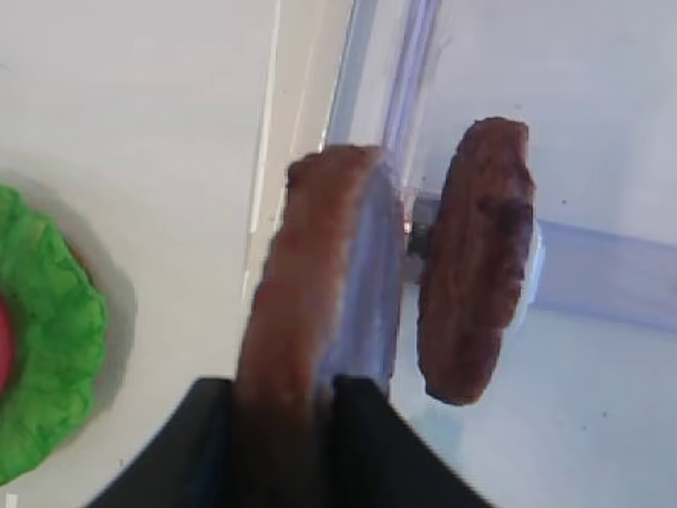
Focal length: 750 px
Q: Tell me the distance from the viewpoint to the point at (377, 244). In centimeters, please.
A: about 13.1 cm
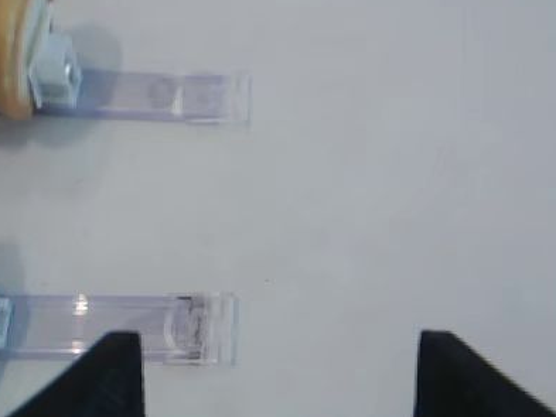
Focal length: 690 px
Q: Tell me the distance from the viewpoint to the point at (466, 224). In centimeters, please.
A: about 40.1 cm
